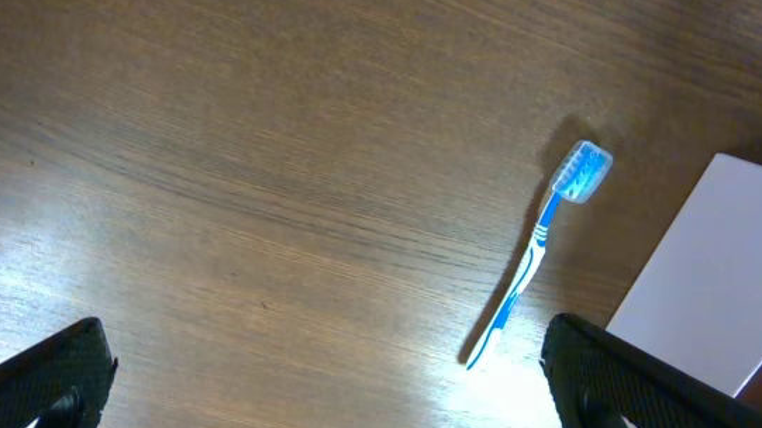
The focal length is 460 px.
jaw tip to the blue toothbrush distance: 244 millimeters
